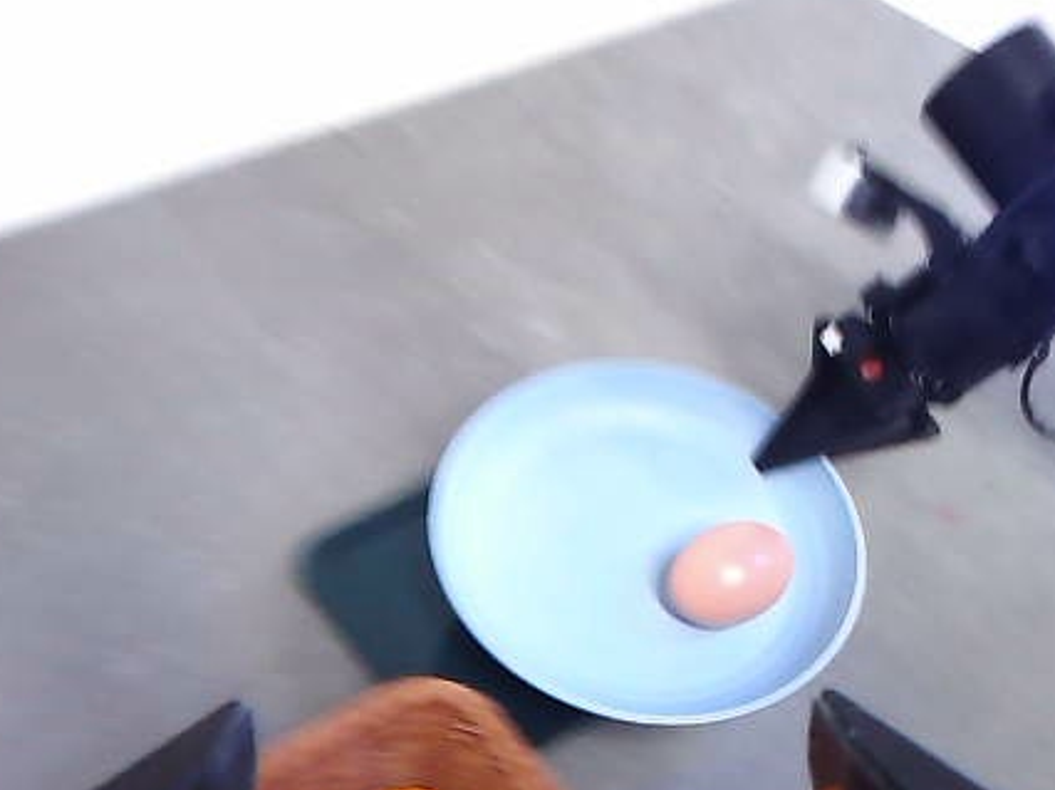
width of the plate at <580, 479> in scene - 22.3 cm
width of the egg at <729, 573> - 6.6 cm
